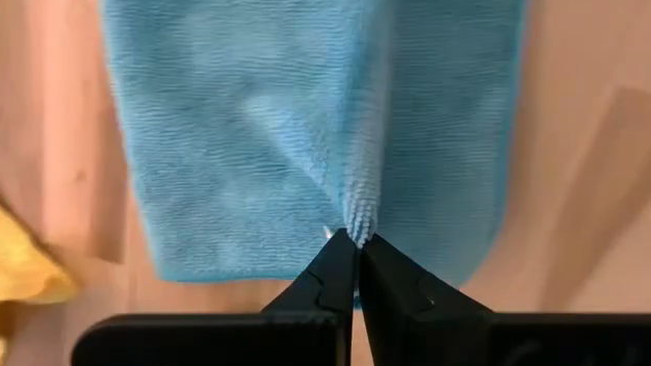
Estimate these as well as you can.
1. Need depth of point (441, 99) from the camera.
12.5 cm or so.
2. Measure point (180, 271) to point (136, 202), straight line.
It comes to 3.9 cm.
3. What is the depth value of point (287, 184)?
It's roughly 13.9 cm from the lens.
